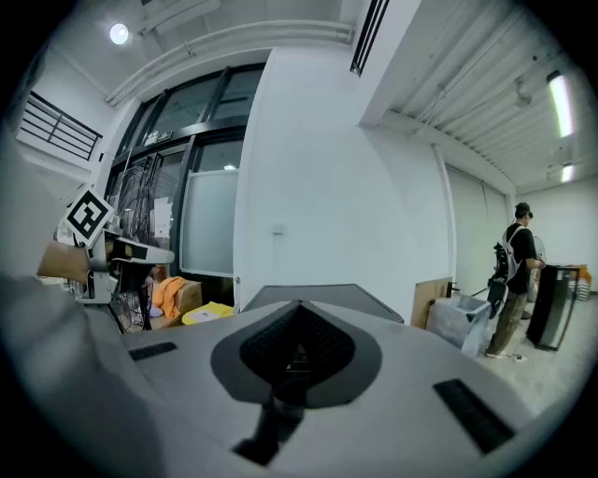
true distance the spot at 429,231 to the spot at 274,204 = 156.7 centimeters.
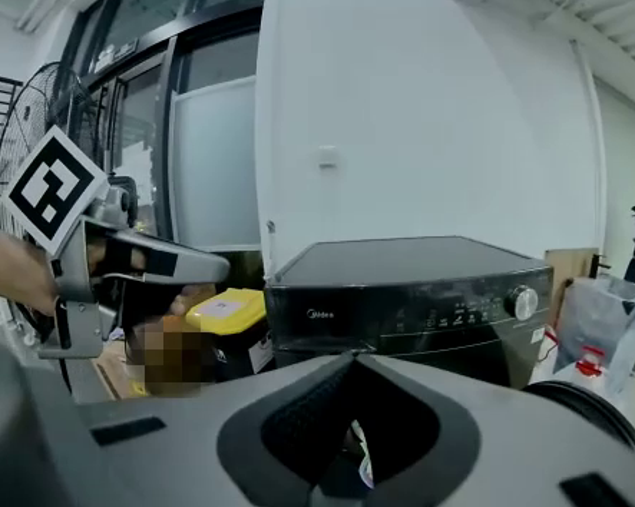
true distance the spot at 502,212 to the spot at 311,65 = 127.9 centimeters.
